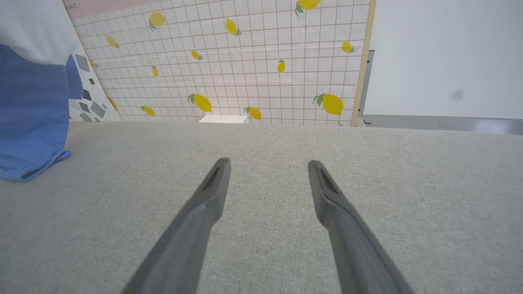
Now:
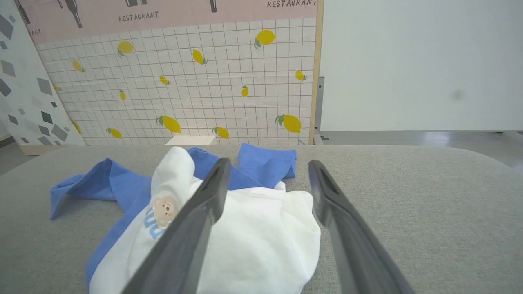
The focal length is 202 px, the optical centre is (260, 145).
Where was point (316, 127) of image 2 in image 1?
[359, 109]
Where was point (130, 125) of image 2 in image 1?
[163, 103]
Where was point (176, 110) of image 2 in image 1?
[208, 88]
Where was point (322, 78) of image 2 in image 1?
[372, 51]
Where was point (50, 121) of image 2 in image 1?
[88, 97]
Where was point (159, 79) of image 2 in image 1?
[191, 53]
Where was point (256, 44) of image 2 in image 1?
[298, 9]
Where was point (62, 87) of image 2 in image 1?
[98, 64]
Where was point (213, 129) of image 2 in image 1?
[245, 108]
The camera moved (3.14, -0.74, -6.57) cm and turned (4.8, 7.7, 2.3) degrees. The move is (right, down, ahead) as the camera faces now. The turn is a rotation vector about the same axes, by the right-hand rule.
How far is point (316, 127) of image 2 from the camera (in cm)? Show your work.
In image 1: (359, 109)
Lens distortion: small
Without the rotation = (359, 109) rotated by (-4.8, -7.7, -2.3) degrees = (325, 125)
Disparity in x = 325 - 316 = 9 px, too small to triangulate
Depth by eye ≈ 110.3 cm
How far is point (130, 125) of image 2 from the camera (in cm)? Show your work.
In image 1: (163, 103)
Lens distortion: small
Without the rotation = (163, 103) rotated by (-4.8, -7.7, -2.3) degrees = (127, 123)
Disparity in x = 127 - 130 = -3 px, too small to triangulate
Depth by eye ≈ 105.0 cm
